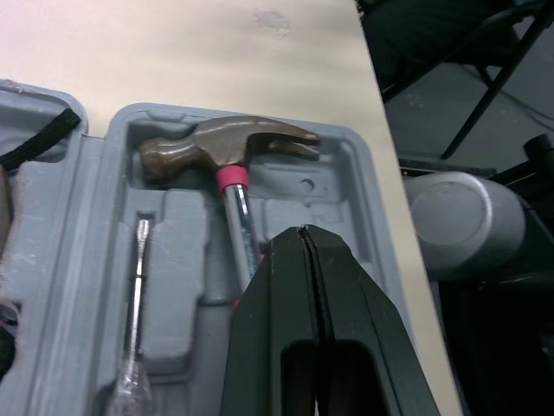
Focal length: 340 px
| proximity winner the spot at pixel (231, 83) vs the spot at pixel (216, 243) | spot at pixel (216, 243) |
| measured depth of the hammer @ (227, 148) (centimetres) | 15 |
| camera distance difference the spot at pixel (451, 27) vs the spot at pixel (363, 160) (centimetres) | 63 |
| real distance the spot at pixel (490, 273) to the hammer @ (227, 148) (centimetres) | 25 |
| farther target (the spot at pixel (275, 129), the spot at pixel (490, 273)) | spot at pixel (490, 273) |
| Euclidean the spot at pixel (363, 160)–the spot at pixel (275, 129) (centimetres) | 5 |
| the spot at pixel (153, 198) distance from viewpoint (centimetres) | 14 |
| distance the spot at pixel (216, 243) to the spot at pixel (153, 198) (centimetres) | 3 |
